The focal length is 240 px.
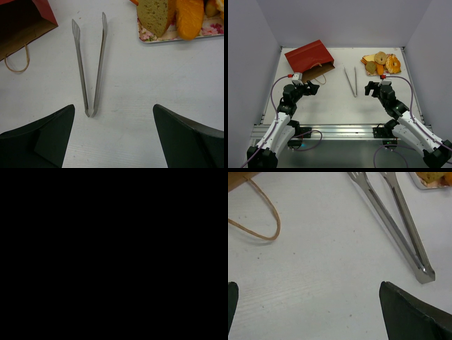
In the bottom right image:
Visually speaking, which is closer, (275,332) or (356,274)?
(275,332)

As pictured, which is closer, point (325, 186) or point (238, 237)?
point (238, 237)

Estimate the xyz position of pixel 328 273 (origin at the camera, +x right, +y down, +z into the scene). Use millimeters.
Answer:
(-16, 24, 336)

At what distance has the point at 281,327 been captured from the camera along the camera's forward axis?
0.278 m

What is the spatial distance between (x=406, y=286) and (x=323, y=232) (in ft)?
0.538

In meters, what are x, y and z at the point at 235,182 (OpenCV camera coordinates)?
(-0.140, -0.099, 0.310)

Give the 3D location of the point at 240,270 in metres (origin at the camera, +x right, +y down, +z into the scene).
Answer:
(-0.117, 0.017, 0.276)

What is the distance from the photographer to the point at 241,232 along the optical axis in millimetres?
293

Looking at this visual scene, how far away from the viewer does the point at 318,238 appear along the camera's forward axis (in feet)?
1.142

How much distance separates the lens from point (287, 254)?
1.030 feet

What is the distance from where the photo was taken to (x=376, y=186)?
18.05 inches

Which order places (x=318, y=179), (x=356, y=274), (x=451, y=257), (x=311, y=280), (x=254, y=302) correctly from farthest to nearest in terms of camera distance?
(x=451, y=257) → (x=318, y=179) → (x=356, y=274) → (x=311, y=280) → (x=254, y=302)

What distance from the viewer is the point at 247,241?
293 millimetres

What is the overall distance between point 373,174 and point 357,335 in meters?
0.303

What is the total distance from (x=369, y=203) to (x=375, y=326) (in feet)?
0.688

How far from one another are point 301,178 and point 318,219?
2.85 inches

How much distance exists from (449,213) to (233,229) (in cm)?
46.5

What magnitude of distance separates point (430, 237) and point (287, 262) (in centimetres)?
30.2

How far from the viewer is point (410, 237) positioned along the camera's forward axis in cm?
45.2

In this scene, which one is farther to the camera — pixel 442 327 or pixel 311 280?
pixel 311 280

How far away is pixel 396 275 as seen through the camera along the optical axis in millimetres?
400

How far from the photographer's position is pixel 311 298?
310 mm

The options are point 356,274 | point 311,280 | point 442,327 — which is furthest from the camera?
point 356,274
